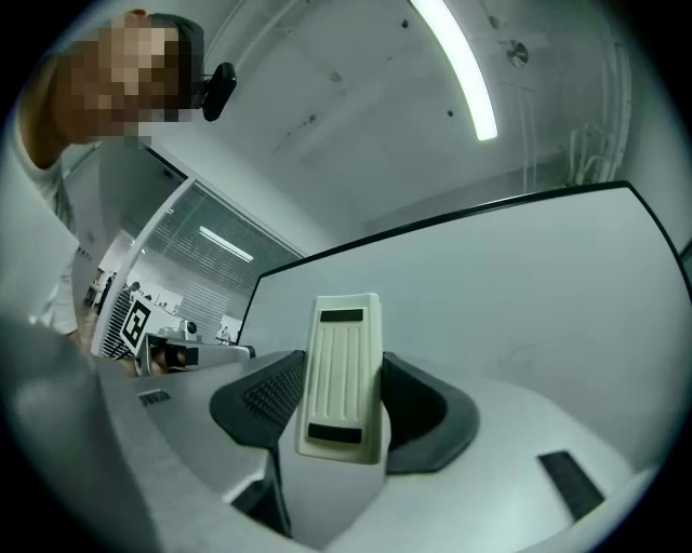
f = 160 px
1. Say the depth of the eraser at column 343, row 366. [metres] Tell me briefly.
The eraser at column 343, row 366 sits about 0.09 metres away.
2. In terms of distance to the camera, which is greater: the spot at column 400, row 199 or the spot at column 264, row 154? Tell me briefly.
Looks like the spot at column 400, row 199.
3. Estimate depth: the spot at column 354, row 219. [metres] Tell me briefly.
2.63 metres, roughly.
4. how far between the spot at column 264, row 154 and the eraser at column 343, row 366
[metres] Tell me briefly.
I get 2.16 metres.
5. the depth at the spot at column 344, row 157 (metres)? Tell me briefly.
1.86 metres, roughly.
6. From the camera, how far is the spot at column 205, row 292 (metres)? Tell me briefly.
0.95 metres from the camera.
